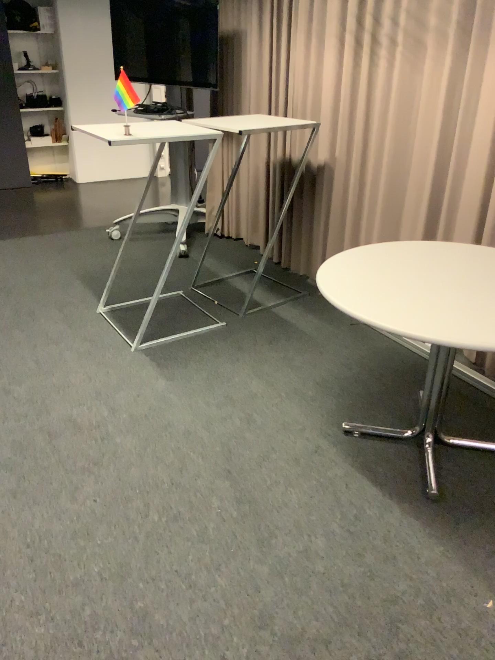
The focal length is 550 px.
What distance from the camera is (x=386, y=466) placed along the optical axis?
7.04ft

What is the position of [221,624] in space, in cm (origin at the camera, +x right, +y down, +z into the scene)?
(-7, 86, 156)

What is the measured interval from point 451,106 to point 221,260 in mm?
2123

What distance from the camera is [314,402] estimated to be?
2.56 m

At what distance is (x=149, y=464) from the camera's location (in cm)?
216

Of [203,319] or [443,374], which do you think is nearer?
[443,374]

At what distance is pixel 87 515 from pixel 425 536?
1.16 meters

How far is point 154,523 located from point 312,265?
7.99 ft

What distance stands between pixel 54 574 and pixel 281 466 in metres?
0.89

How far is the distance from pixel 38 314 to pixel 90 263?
2.98 feet

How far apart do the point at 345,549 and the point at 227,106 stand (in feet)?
11.2

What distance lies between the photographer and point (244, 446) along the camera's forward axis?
7.45 feet

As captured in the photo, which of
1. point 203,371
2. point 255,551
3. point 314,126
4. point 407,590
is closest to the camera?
point 407,590

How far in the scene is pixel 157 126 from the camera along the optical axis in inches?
115

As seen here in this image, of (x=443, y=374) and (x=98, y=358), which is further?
(x=98, y=358)

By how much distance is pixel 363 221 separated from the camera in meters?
3.33

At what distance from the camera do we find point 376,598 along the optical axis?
1622 mm

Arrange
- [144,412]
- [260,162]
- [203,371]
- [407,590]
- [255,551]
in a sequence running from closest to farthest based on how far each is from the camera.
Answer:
[407,590] < [255,551] < [144,412] < [203,371] < [260,162]

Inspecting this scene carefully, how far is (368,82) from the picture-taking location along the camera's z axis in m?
3.02

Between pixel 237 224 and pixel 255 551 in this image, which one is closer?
pixel 255 551

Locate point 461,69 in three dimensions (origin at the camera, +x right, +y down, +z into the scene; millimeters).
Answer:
(991, -1167, 2520)

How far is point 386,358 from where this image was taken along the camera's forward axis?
2.91 meters

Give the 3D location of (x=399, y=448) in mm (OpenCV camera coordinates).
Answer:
(630, 517, 2248)
